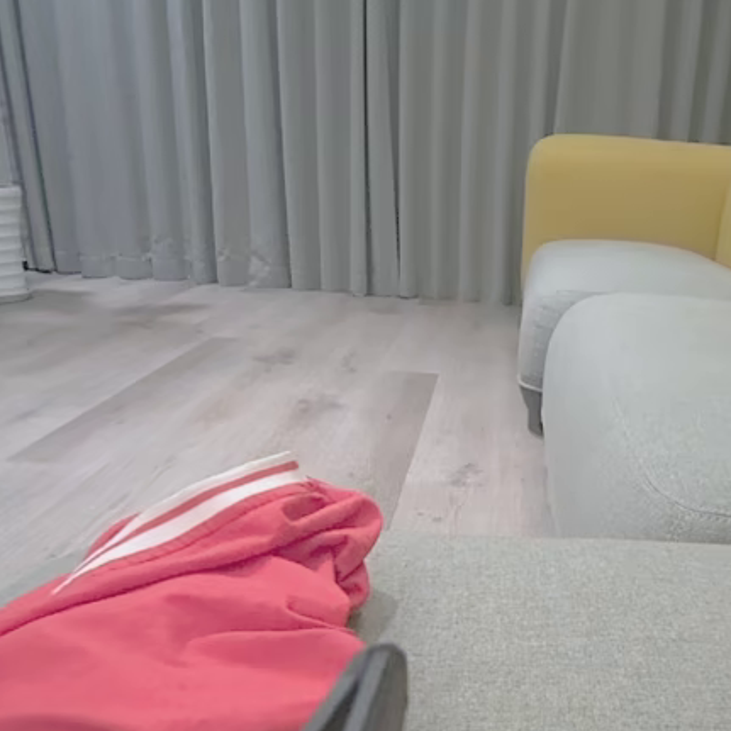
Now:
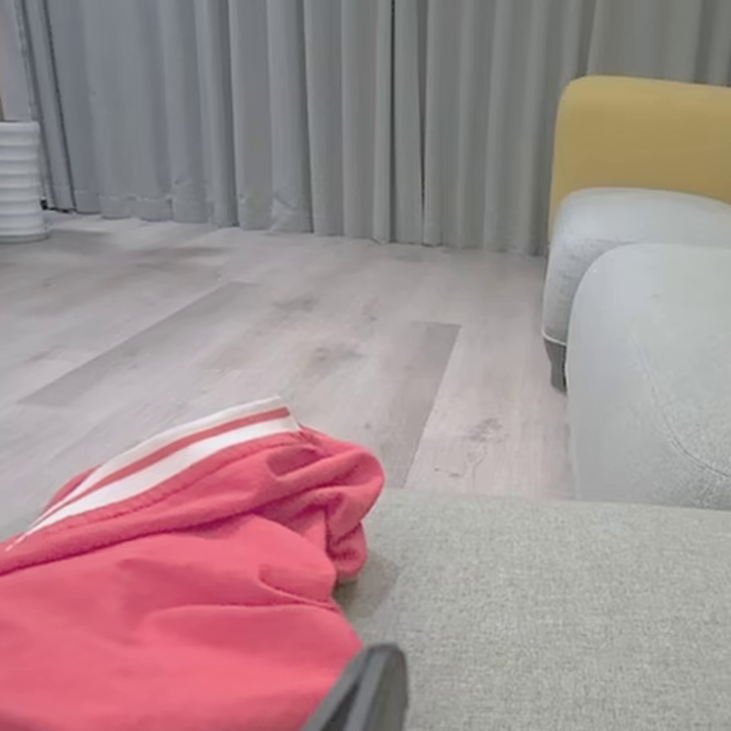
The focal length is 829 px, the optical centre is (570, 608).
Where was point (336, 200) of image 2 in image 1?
[313, 256]
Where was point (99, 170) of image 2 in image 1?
[79, 231]
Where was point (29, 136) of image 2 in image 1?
[11, 200]
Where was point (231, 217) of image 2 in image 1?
[210, 275]
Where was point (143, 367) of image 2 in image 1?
[129, 422]
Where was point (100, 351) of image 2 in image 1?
[87, 408]
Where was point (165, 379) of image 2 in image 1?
[151, 433]
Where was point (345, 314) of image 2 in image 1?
[325, 366]
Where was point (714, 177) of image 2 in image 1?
[680, 227]
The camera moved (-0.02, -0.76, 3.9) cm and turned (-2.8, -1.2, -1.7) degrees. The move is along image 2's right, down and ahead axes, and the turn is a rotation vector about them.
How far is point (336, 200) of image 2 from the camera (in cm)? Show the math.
Match in image 1: (313, 256)
Lens distortion: small
With the camera's turn undone = (313, 256) rotated by (2.8, 1.2, 1.7) degrees = (338, 202)
Parallax in x = 338 - 336 = 2 px, too small to triangulate
Depth by eye ≈ 343.9 cm
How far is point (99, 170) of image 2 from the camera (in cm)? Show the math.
Match in image 1: (79, 231)
Lens distortion: too large to triangulate
Depth by eye ≈ 332.8 cm
